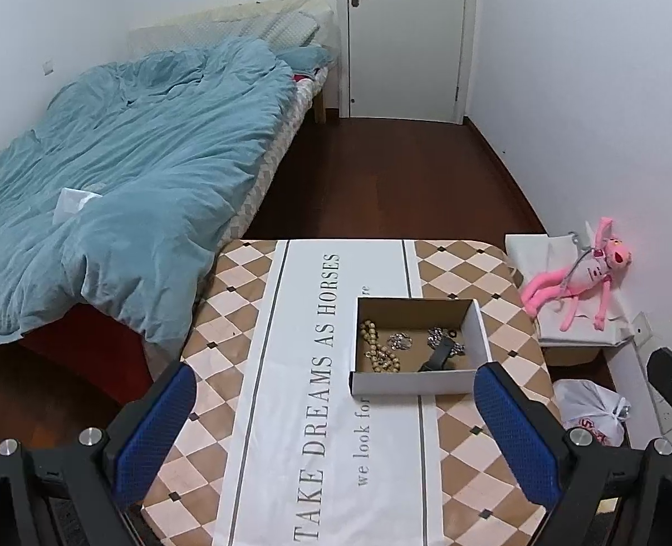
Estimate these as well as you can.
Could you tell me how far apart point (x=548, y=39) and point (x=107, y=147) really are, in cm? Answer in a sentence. The actual distance between point (x=548, y=39) and point (x=107, y=147) is close to 168.5 cm.
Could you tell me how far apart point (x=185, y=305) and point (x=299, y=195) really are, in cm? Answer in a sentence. The actual distance between point (x=185, y=305) and point (x=299, y=195) is close to 114.7 cm.
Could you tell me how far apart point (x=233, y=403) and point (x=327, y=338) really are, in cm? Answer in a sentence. The actual distance between point (x=233, y=403) and point (x=327, y=338) is close to 16.7 cm.
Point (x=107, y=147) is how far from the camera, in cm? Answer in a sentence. The z-distance from the camera to point (x=107, y=147) is 83.0 cm.
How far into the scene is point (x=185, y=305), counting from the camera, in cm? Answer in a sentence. Point (x=185, y=305) appears at a camera distance of 49.0 cm.
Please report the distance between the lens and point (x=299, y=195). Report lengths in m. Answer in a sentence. Seen from the camera, point (x=299, y=195) lies at a depth of 1.559 m.
